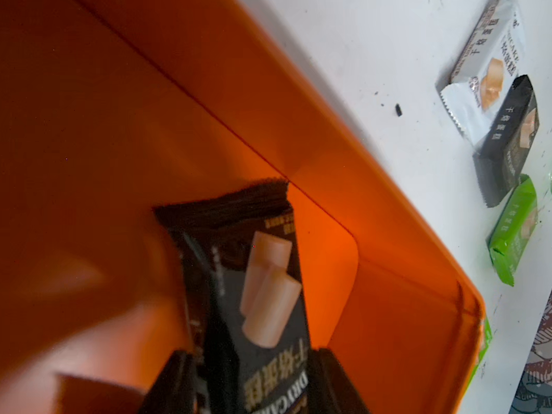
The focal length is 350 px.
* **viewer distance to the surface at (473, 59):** 19.6 cm
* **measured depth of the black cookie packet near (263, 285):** 11.0 cm
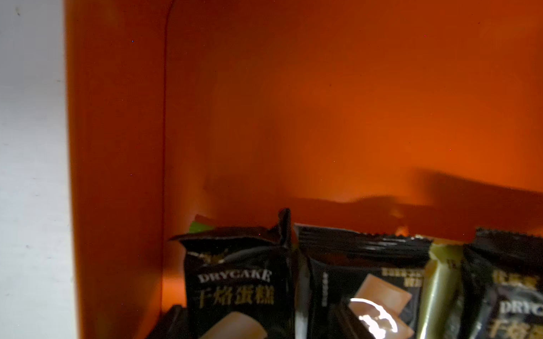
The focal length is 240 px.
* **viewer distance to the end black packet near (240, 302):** 8.9 cm
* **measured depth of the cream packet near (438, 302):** 9.0 cm
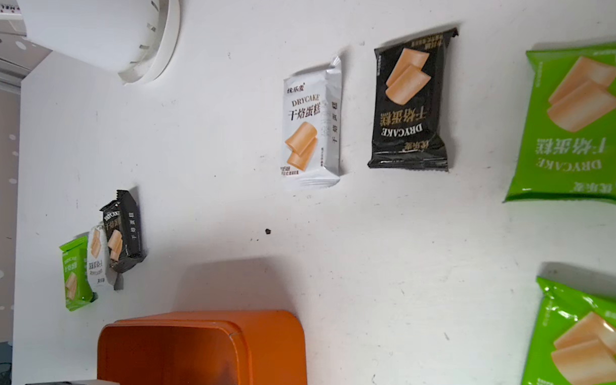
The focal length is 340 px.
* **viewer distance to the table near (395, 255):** 21.3 cm
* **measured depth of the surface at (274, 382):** 21.7 cm
